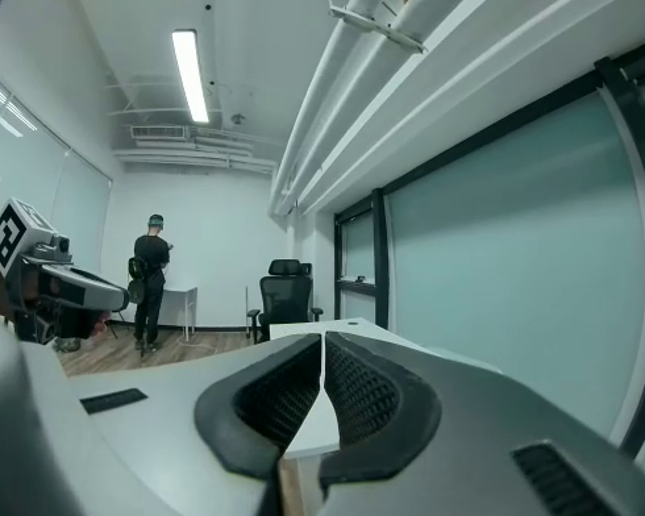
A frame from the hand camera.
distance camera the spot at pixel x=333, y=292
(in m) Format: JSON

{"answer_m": 2.5}

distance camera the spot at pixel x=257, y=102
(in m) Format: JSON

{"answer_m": 2.2}

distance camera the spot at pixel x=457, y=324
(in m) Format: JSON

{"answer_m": 1.0}

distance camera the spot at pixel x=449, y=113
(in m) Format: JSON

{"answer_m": 0.7}

